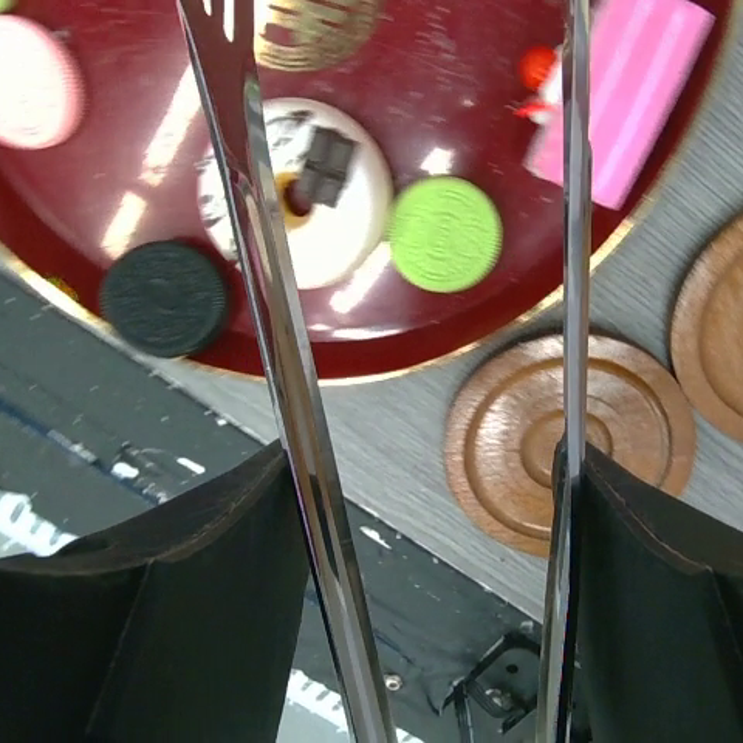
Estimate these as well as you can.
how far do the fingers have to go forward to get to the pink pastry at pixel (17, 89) Looking down the gripper's axis, the fingertips are behind the pink pastry at pixel (17, 89) by 0.140 m.
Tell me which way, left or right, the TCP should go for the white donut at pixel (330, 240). To line up with the white donut at pixel (330, 240), the gripper must shift left.
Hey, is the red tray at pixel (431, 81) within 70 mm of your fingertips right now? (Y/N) N
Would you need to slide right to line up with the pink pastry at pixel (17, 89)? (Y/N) N
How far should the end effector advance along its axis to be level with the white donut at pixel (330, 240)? To be level with the white donut at pixel (330, 240), the gripper must still advance 0.089 m.
